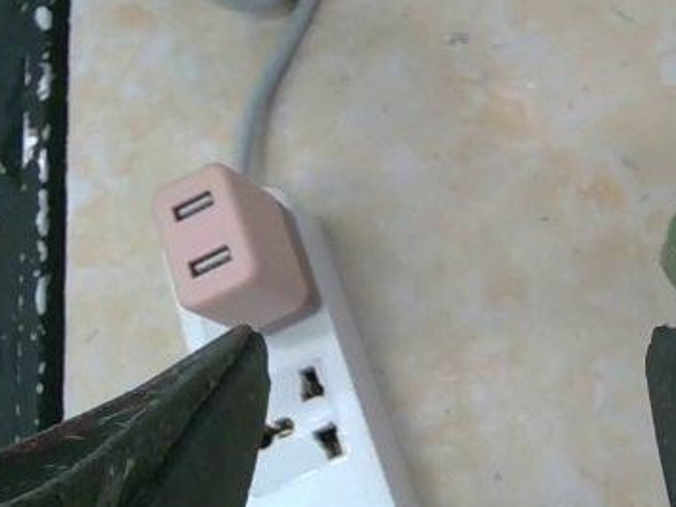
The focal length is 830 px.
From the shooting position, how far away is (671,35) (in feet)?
0.962

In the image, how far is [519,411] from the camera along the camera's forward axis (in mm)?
275

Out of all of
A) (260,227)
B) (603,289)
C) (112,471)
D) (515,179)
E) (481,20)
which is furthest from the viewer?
(481,20)

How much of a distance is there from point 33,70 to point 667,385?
0.323 m

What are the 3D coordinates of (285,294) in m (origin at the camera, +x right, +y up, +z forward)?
(-0.014, -0.012, 0.250)

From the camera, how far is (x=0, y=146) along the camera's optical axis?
1.212ft

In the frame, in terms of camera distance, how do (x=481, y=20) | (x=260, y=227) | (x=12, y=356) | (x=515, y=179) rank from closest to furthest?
1. (x=260, y=227)
2. (x=515, y=179)
3. (x=481, y=20)
4. (x=12, y=356)

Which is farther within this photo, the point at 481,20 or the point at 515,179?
the point at 481,20

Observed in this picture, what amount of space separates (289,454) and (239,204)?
80 mm

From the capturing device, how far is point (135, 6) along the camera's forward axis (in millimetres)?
372

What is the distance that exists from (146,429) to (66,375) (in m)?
0.243

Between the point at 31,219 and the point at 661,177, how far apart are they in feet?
0.806

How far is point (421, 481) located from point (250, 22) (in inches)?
7.75

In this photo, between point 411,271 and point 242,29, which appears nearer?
point 411,271

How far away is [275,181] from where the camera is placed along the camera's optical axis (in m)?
0.328

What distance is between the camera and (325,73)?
0.334m

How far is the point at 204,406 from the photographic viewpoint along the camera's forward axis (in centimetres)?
12.1

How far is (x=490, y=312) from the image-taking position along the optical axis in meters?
0.287

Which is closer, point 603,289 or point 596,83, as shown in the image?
point 603,289

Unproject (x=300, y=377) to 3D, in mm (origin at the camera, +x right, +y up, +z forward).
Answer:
(-11, -39, 270)

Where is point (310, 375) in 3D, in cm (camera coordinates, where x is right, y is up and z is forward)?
(-0.8, -3.9, 27.4)

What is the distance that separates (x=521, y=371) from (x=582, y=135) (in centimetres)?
8.9

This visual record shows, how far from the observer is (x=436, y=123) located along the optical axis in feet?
1.028
